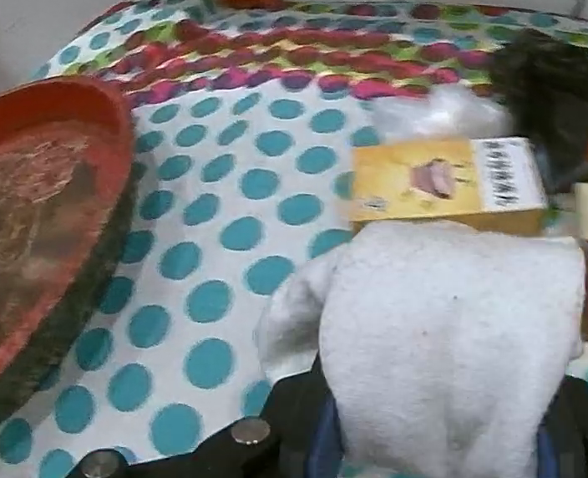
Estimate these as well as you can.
Which is at less depth: the surface at (120,159) or the folded white terry towel at (450,345)?

the folded white terry towel at (450,345)

Tell me the distance from the viewpoint to the surface at (74,228). In centimeters, please.

approximately 30.6 cm

For this image, determine the depth of the surface at (511,162). In centimeters, please.

approximately 22.1 cm

